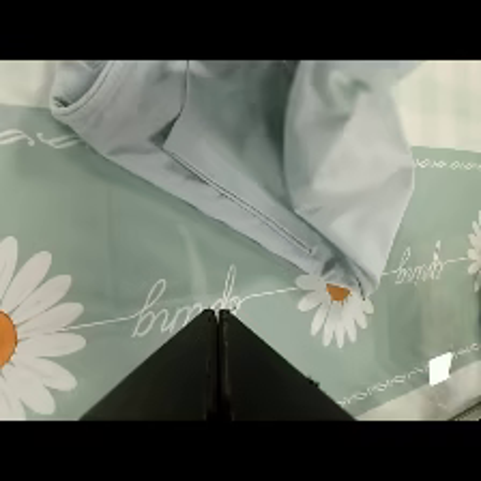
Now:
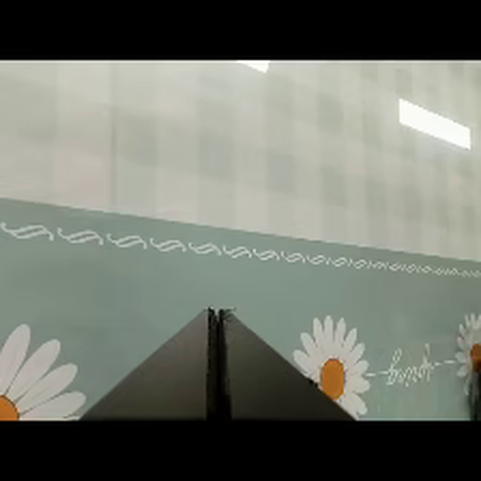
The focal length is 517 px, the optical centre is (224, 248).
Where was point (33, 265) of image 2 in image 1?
[14, 173]
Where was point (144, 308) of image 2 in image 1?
[139, 214]
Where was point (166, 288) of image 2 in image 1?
[160, 193]
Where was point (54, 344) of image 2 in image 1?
[45, 256]
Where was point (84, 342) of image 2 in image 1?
[77, 252]
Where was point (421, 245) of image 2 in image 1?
[436, 139]
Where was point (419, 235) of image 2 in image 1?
[434, 127]
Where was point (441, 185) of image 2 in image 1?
[460, 71]
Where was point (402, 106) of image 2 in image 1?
out of view
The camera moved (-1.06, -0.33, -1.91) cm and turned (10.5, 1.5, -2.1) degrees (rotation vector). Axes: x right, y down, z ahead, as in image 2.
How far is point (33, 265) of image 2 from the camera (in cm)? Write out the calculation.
Same point in image 1: (14, 173)
Lens distortion: small
Without the rotation = (14, 173) rotated by (-10.5, -1.5, 2.1) degrees = (2, 260)
Parallax in x = 2 - 33 = -31 px
Pixels from centre = 2 - 224 = -222 px
Depth = (focal length * move right - pixels from centre * move ahead) / parallax = (517 * (-1.06) - (-222) * (-1.91)) / (-31) = (-548.02 - 424.02) / (-31) = -972.04 / (-31) = 31.4 cm
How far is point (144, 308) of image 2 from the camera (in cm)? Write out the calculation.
Same point in image 1: (139, 214)
Lens distortion: small
Without the rotation = (139, 214) rotated by (-10.5, -1.5, 2.1) degrees = (124, 306)
Parallax in x = 124 - 144 = -20 px
Pixels from centre = 124 - 224 = -100 px
Depth = (focal length * move right - pixels from centre * move ahead) / parallax = (517 * (-1.06) - (-100) * (-1.91)) / (-20) = (-548.02 - 191) / (-20) = -739.02 / (-20) = 37.0 cm
